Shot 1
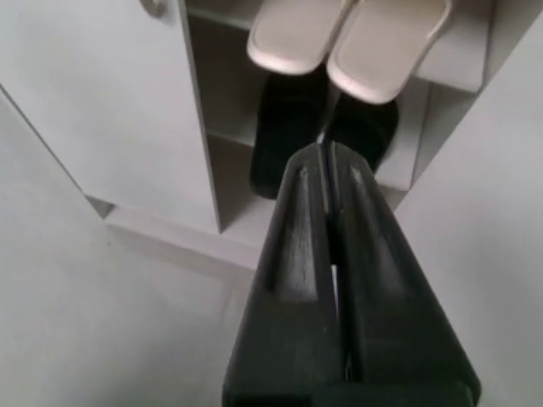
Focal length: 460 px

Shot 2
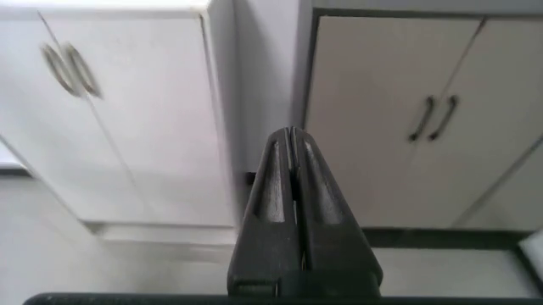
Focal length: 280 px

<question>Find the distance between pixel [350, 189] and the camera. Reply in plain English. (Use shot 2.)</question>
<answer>Around 85.5 cm.</answer>
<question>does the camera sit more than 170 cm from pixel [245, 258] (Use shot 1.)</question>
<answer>nope</answer>
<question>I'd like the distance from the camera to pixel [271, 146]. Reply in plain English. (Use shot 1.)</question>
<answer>61.7 cm from the camera.</answer>
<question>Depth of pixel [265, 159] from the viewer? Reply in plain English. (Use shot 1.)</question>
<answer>Roughly 62.6 cm from the viewpoint.</answer>
